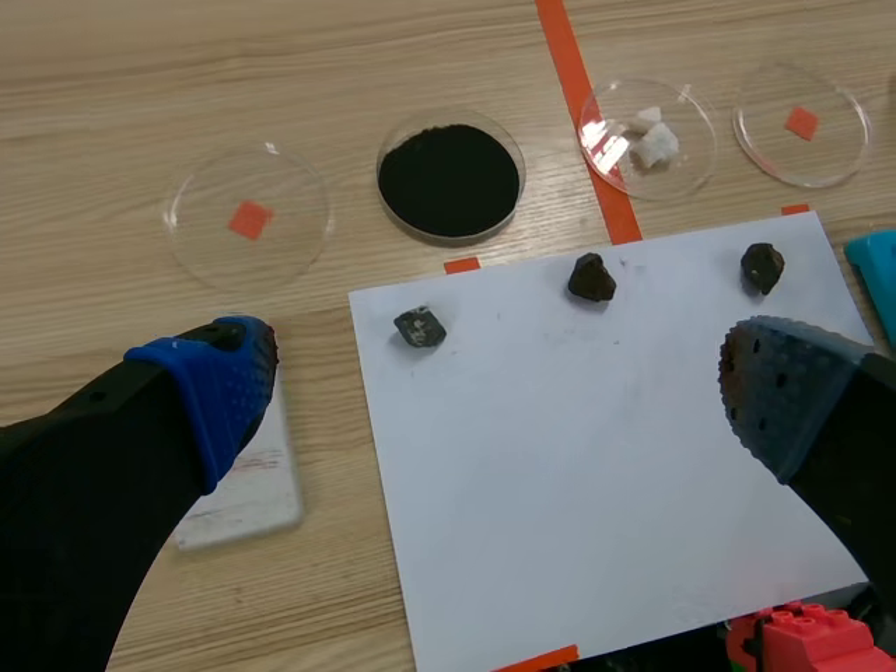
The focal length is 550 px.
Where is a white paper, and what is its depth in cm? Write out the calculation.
Pixel: (577, 497)
Edges: (607, 304), (665, 635)
Size in pixels = √((665 − 607)² + (635 − 304)²) = 336 px
True size ≈ 17.6 cm
Distance = focal length × true size ÷ size in pixels = 550 × 17.6 ÷ 336 = 28.8 cm
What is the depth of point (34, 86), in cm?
33.4
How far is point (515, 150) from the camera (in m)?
0.344
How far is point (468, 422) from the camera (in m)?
0.295
